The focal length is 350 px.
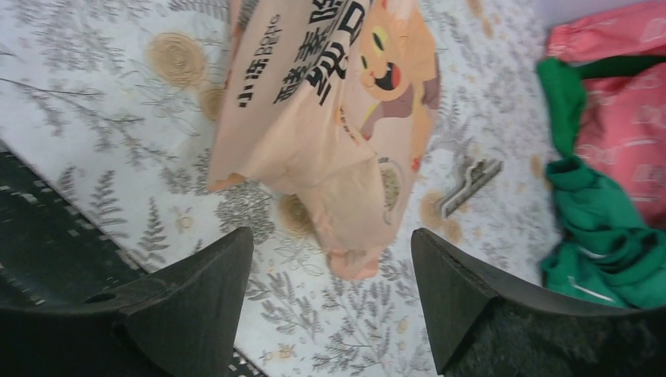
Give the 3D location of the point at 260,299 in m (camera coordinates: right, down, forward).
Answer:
(-0.056, 0.085, 0.264)

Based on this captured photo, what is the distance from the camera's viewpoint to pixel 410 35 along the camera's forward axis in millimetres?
305

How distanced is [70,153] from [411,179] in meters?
0.238

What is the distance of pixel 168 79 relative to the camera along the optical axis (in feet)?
0.798

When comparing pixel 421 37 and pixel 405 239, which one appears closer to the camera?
pixel 421 37

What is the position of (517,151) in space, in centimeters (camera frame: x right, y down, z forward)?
(27.5, -5.6, 51.5)

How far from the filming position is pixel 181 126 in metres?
0.245

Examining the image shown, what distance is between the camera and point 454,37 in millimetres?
452

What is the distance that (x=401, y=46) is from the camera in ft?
0.946

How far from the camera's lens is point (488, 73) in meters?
0.492

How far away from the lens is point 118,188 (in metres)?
0.219

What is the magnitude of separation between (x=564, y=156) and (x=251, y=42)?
603 millimetres

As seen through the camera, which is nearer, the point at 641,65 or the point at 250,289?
the point at 250,289

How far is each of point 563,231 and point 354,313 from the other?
1.489 feet

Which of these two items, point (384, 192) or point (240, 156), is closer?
point (240, 156)

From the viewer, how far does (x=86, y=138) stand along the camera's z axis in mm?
212

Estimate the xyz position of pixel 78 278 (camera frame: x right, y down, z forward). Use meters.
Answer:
(-0.149, 0.053, 0.200)

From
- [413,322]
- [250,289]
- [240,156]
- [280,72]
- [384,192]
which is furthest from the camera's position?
[413,322]

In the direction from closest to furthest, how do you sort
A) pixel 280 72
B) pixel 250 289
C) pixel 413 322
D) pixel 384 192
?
1. pixel 280 72
2. pixel 384 192
3. pixel 250 289
4. pixel 413 322

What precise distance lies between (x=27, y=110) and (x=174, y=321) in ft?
0.647

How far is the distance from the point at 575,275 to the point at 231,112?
0.557m

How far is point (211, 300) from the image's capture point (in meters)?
0.102

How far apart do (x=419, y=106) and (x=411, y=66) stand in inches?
1.87
